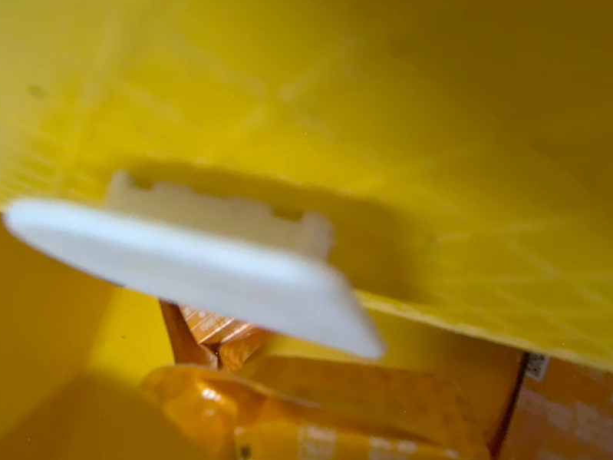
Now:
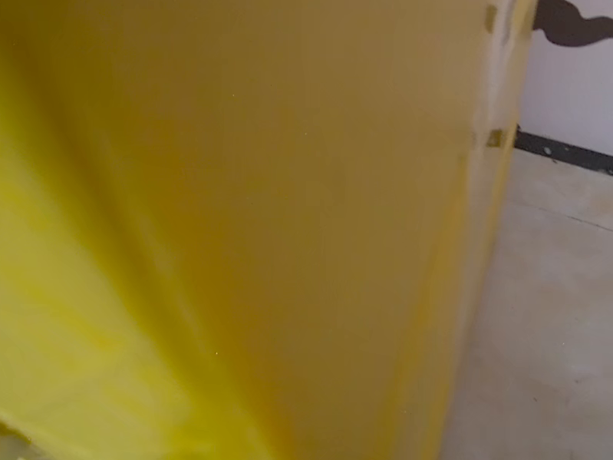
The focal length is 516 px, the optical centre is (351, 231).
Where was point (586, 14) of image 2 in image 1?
out of view
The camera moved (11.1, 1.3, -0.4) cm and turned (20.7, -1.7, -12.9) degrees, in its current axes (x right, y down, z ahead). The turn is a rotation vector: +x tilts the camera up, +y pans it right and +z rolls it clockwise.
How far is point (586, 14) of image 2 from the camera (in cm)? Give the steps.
Same point in image 1: out of view, so can't triangulate
Depth ≈ 31.4 cm
